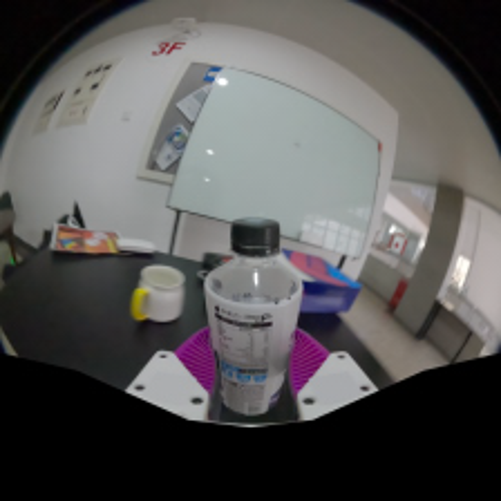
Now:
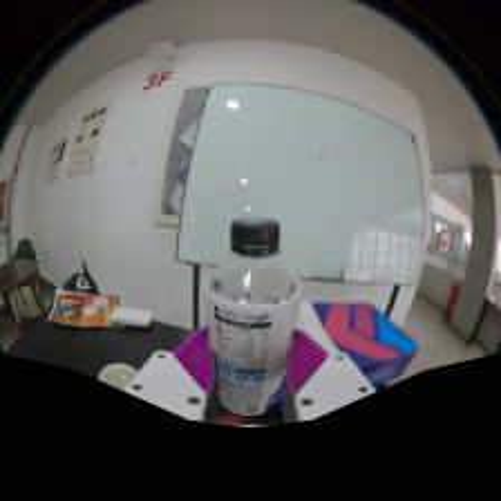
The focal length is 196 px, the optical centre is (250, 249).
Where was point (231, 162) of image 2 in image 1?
[227, 134]
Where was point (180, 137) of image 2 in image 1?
[176, 103]
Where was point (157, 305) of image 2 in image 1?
hidden
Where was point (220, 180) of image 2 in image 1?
[215, 146]
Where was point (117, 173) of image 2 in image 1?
[109, 127]
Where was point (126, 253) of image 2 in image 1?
[103, 204]
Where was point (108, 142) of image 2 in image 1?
[106, 97]
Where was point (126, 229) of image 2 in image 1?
[107, 180]
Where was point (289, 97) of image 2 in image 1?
[284, 92]
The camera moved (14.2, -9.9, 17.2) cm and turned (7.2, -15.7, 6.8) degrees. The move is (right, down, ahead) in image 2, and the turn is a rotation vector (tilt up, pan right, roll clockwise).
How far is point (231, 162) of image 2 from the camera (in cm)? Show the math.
Match in image 1: (227, 134)
Lens distortion: too large to triangulate
Estimated depth ≈ 73.9 cm
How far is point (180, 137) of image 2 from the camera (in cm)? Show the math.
Match in image 1: (176, 103)
Lens distortion: too large to triangulate
Estimated depth ≈ 106.4 cm
